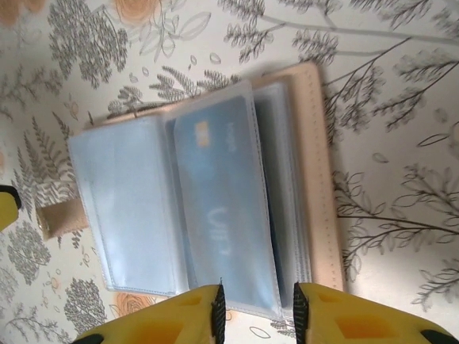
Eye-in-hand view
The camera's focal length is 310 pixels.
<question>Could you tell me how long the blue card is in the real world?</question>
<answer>9.6 centimetres</answer>
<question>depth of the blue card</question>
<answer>14.0 centimetres</answer>
